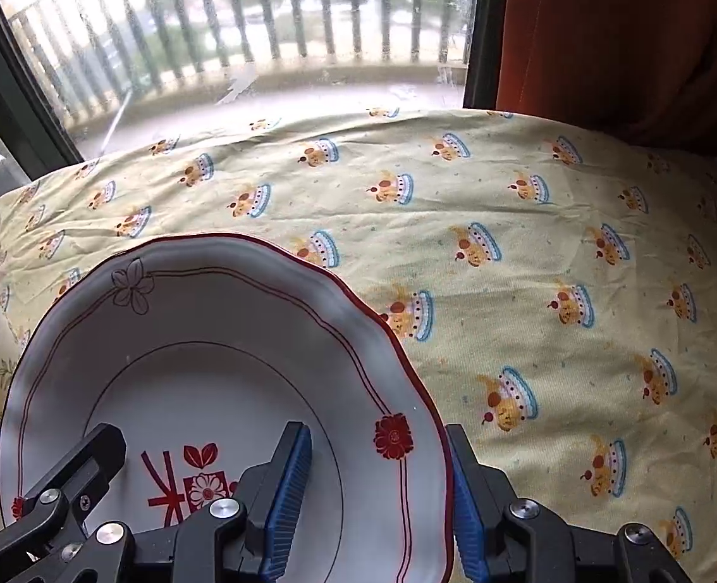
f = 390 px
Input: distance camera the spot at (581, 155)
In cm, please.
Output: 32.4 centimetres
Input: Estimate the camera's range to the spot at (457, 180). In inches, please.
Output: 12.1 inches
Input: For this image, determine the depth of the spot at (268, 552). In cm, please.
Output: 6.6 centimetres
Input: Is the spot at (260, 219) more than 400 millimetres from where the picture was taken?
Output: No
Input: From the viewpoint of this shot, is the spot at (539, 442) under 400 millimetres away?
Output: Yes
